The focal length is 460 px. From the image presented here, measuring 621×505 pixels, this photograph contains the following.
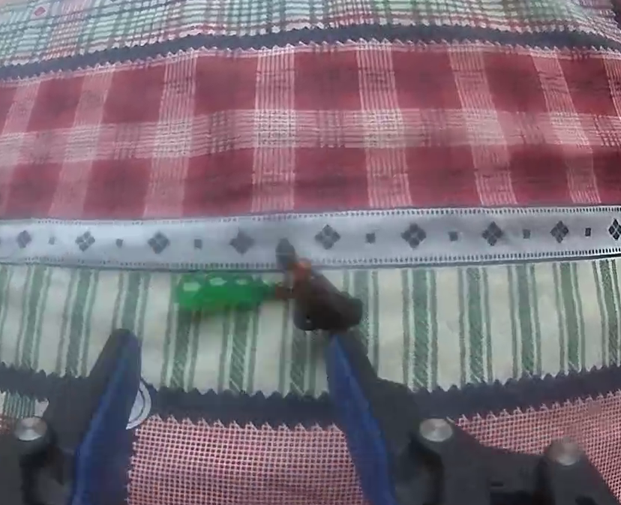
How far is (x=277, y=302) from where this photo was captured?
16.5cm

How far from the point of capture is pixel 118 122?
0.191 metres

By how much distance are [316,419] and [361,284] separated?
1.98 inches

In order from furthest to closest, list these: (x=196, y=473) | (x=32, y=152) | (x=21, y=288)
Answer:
(x=32, y=152), (x=21, y=288), (x=196, y=473)

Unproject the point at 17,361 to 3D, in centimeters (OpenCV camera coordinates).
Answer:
(-11.8, 4.8, 15.9)

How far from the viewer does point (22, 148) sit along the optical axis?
18.9 centimetres

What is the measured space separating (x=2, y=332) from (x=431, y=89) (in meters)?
0.215

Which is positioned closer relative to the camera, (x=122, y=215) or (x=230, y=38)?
(x=122, y=215)

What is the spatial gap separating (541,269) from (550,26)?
13.1 cm

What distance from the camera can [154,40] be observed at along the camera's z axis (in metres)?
0.204

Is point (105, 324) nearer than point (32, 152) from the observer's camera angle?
Yes

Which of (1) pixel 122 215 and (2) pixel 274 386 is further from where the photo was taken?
(1) pixel 122 215

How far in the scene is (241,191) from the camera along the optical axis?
177 millimetres

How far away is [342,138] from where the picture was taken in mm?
184

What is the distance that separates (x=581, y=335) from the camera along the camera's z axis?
15.9cm

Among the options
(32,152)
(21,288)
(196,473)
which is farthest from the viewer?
(32,152)

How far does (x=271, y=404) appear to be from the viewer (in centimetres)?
15.5

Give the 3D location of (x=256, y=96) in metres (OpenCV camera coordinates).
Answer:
(-0.022, -0.067, 0.190)

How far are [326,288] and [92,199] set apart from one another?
0.106 meters

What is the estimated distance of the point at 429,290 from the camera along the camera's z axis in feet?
0.544

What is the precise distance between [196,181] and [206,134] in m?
0.022

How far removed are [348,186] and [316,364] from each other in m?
0.068

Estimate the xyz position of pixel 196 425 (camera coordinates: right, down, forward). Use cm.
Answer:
(-3.9, 6.2, 15.4)
